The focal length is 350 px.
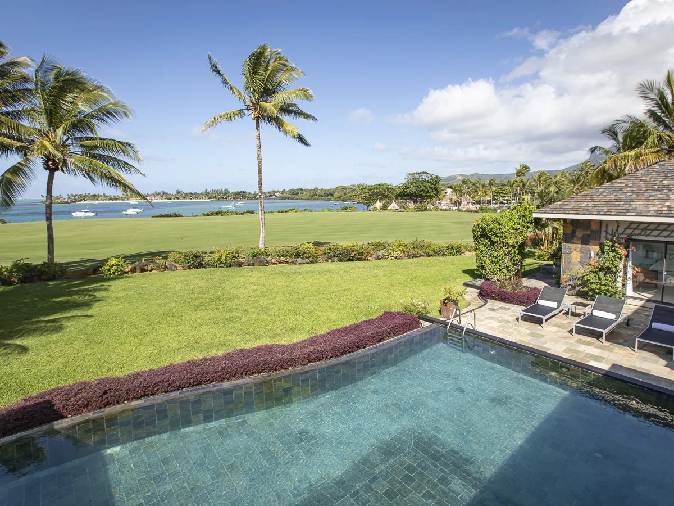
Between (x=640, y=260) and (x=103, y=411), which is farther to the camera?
(x=640, y=260)

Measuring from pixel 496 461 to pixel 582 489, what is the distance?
41.8 inches

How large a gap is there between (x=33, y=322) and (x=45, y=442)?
655 cm

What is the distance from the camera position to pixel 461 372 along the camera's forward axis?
769 cm

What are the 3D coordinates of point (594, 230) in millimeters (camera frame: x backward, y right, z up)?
(-12316, 9149, 801)

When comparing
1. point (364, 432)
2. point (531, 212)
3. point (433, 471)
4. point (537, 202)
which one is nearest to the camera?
point (433, 471)

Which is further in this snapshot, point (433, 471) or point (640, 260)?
point (640, 260)

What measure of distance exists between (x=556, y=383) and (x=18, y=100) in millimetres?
21894

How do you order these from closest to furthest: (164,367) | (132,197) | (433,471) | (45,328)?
(433,471), (164,367), (45,328), (132,197)

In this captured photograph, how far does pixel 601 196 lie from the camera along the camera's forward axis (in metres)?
12.7

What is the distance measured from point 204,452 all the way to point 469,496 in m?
3.89

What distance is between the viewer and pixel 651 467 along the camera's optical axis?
4923mm

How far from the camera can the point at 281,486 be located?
4.83m

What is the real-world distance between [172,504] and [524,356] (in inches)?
295

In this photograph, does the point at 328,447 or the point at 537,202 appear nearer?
the point at 328,447

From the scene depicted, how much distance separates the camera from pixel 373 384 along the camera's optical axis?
733 centimetres

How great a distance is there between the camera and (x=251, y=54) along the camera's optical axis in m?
18.0

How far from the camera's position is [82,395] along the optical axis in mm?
6188

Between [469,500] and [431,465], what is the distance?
0.70m

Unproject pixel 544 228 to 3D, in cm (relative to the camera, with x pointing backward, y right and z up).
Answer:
(-2249, 1343, 157)

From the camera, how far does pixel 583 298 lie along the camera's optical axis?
12599 mm

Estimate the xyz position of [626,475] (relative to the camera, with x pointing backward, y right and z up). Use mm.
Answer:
(-4823, 4036, -3106)

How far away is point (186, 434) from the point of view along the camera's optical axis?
5896 mm
